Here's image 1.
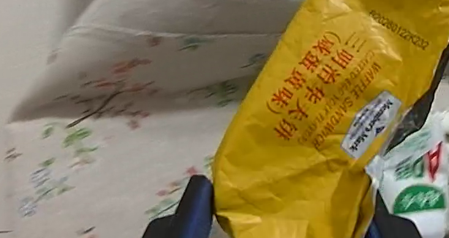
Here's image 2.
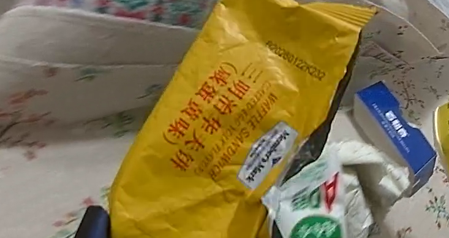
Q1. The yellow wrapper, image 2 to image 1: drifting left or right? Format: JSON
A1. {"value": "right"}

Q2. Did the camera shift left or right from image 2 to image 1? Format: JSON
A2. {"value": "left"}

